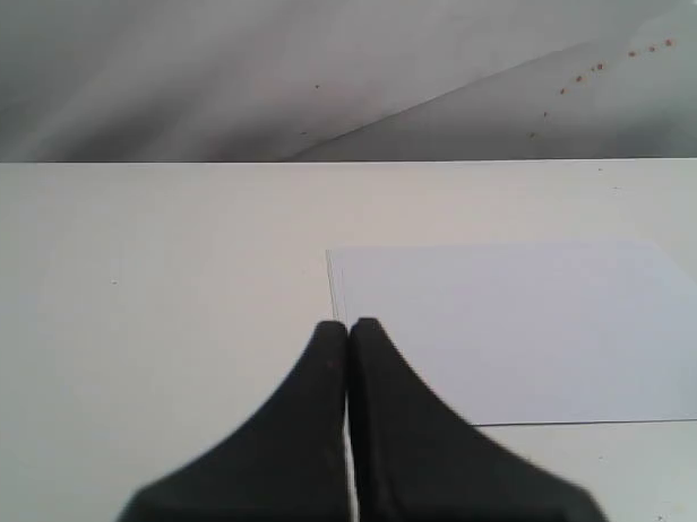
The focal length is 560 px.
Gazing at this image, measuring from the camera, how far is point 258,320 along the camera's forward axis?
466mm

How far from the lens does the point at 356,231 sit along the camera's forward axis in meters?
0.59

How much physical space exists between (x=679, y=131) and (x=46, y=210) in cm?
96.2

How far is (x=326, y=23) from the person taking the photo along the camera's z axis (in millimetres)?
747

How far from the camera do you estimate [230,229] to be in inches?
22.97

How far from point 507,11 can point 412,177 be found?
11.67 inches

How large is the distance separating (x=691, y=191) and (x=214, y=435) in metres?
0.62

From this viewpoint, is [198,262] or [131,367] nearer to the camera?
[131,367]

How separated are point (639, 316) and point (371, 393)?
46.5 centimetres

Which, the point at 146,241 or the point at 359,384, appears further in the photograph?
the point at 146,241

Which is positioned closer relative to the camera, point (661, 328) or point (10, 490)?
point (10, 490)

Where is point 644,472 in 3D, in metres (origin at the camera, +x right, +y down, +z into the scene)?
(0.184, 0.131, 0.359)

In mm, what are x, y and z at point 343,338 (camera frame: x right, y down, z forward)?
(-1, 15, 106)

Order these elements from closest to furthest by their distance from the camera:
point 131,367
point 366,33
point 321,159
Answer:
point 131,367
point 366,33
point 321,159

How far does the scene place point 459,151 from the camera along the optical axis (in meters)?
0.94

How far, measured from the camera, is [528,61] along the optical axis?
0.84 meters

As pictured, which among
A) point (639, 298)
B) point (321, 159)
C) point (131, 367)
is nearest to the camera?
point (131, 367)

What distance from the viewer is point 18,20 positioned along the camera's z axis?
677 millimetres

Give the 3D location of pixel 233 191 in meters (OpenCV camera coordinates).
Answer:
(-0.136, -0.083, 0.656)

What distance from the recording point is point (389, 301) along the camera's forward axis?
0.49m

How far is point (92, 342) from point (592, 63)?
0.80m

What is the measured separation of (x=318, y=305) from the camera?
0.48m

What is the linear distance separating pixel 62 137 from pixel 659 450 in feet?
2.63
